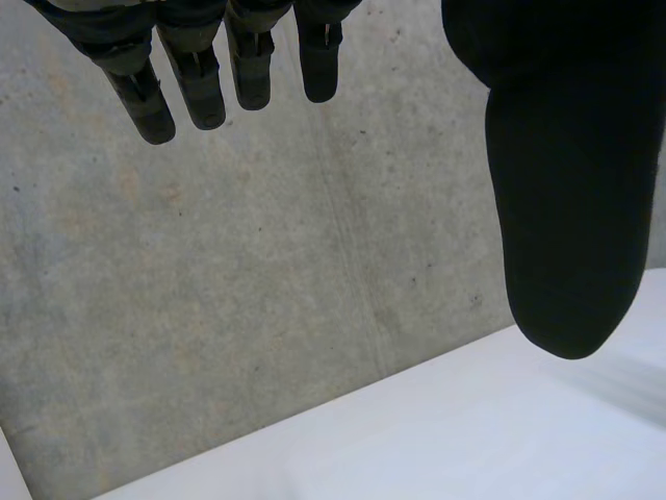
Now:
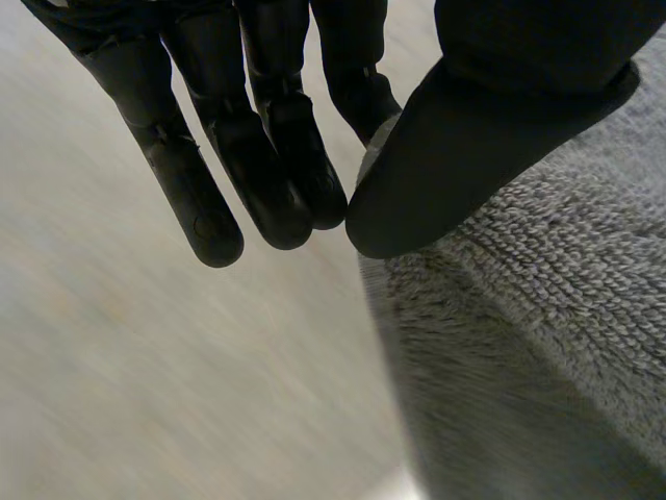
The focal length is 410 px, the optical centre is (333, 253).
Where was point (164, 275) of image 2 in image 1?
[207, 166]
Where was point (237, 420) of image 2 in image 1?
[244, 296]
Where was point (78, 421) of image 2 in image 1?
[123, 267]
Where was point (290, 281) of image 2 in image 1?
[310, 197]
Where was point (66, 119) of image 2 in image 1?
out of view
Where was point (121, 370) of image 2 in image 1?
[160, 236]
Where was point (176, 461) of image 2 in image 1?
[192, 315]
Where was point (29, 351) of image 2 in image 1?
[90, 204]
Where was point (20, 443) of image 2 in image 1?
[79, 272]
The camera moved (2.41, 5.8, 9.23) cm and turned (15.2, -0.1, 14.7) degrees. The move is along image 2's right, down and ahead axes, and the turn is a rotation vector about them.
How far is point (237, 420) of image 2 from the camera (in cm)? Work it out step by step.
Same point in image 1: (244, 296)
Lens distortion: small
Corrected for the turn = (244, 296) rotated by (-15.2, 0.1, -14.7) degrees = (268, 434)
Parallax in x = 268 - 237 = 31 px
Pixels from centre = 268 - 333 = -65 px
Depth = (focal length × move right - pixels from centre × move ahead) / parallax = (410 × 2.41 - (-65) × 9.23) / 31 = (988.1 - (-599.95)) / 31 = 1588.05 / 31 = 51.2 cm
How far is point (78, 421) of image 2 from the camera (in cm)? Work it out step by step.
Same point in image 1: (123, 267)
Lens distortion: small
Corrected for the turn = (123, 267) rotated by (-15.2, 0.1, -14.7) degrees = (136, 436)
Parallax in x = 136 - 78 = 58 px
Pixels from centre = 136 - 333 = -197 px
Depth = (focal length × move right - pixels from centre × move ahead) / parallax = (410 × 2.41 - (-197) × 9.23) / 58 = (988.1 - (-1818.31)) / 58 = 2806.41 / 58 = 48.4 cm
